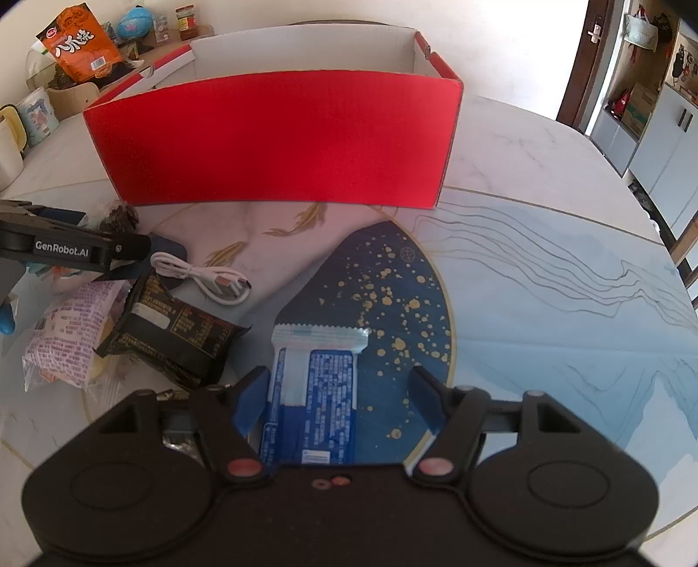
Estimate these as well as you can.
Measured in 3D, the distance from the table near (545,183) to the surface at (233,50) is fifteen inches.
The image puts the table near (545,183) at a depth of eleven inches.
Of the surface at (233,50) and the surface at (424,64), the shallower in depth is the surface at (424,64).
Of the surface at (117,526) and the surface at (186,206), the camera is closer to the surface at (117,526).
